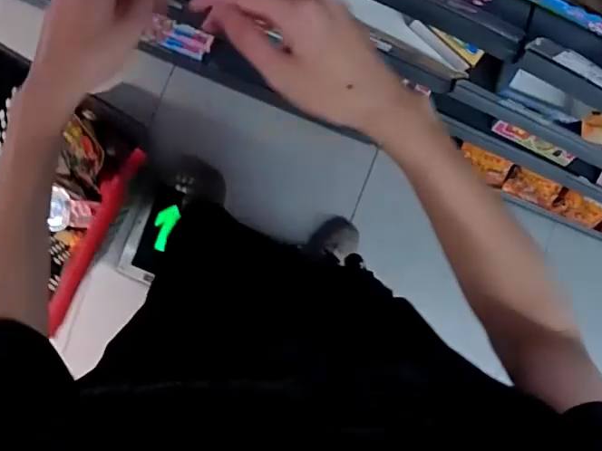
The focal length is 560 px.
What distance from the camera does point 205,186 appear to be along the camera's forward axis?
1453 millimetres

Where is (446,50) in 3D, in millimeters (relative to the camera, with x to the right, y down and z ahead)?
(242, -285, 870)

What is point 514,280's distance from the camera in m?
0.371

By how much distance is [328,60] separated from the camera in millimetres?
334

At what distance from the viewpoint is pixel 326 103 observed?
0.348m

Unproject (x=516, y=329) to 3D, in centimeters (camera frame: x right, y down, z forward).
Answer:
(15.7, 8.1, 38.7)

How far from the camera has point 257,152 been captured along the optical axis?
146.6 centimetres

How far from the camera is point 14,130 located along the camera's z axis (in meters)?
0.341

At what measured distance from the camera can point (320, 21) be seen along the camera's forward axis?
0.324m

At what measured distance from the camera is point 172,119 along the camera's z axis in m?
1.416

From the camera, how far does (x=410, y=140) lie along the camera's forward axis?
0.355 m
